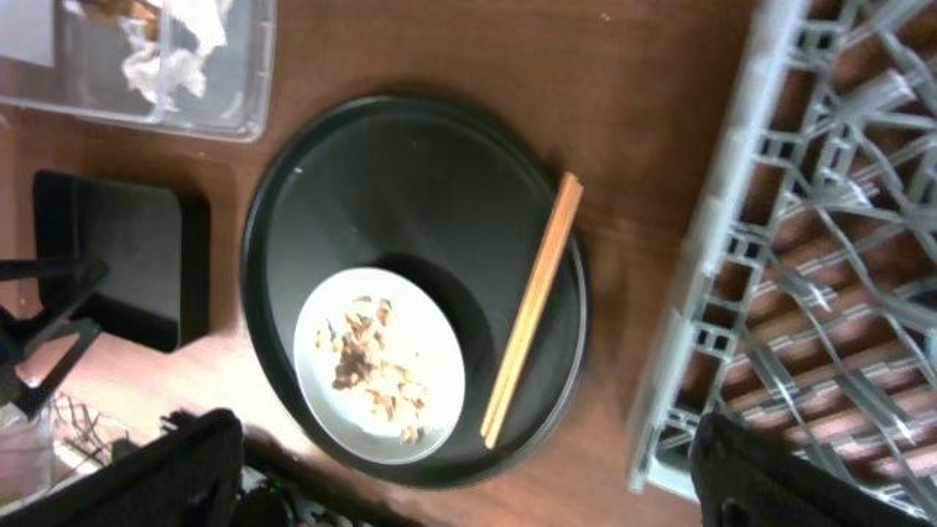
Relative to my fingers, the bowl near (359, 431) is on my left.
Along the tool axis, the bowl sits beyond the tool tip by two hundred eighty-six millimetres.
